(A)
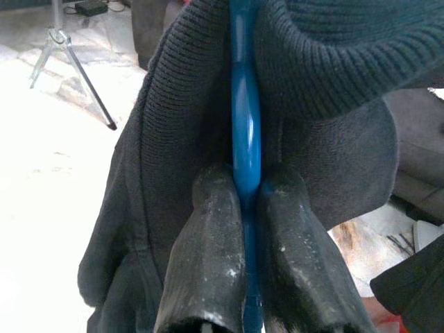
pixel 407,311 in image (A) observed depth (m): 0.641
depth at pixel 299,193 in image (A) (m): 0.073
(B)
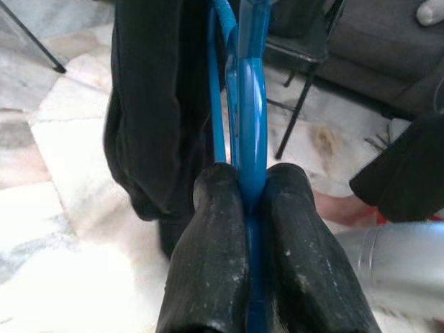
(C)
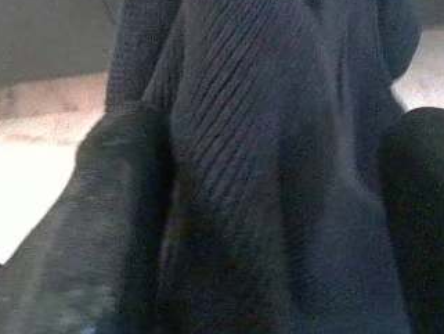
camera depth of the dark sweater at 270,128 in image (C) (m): 0.081
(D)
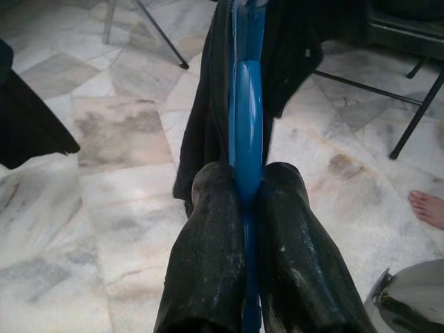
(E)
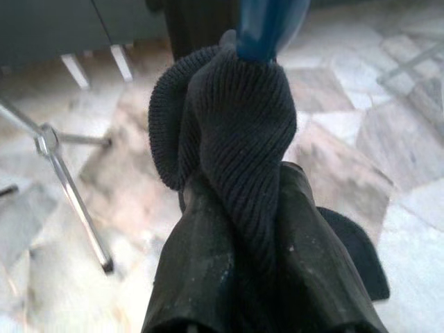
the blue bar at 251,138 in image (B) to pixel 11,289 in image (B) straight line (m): 0.792
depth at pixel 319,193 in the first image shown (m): 0.119
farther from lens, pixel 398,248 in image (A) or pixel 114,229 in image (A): pixel 398,248 in image (A)
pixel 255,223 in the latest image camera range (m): 0.061
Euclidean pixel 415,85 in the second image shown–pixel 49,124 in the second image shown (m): 1.286
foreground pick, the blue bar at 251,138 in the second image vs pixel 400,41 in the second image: blue bar at 251,138 in the second image
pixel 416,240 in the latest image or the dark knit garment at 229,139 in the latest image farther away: pixel 416,240 in the latest image
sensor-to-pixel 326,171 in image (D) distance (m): 0.892
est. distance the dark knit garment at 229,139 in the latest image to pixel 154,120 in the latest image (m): 0.047
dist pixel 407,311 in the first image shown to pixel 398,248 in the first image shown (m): 0.414
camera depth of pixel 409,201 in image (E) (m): 0.754
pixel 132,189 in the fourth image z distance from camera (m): 0.860
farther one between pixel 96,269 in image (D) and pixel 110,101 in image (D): pixel 110,101 in image (D)
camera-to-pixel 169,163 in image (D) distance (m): 0.904
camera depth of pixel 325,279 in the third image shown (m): 0.092
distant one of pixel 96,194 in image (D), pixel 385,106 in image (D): pixel 385,106 in image (D)
